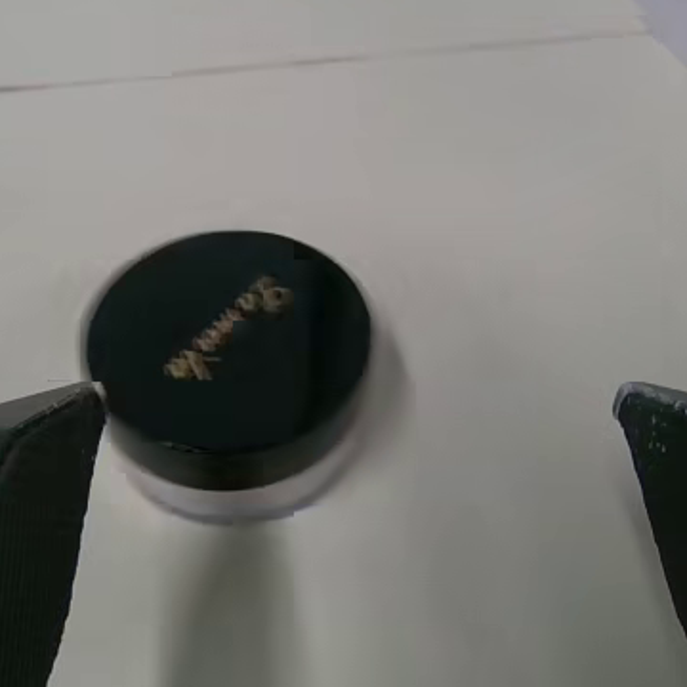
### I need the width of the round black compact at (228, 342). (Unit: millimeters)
49

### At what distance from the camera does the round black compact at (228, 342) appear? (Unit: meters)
0.135

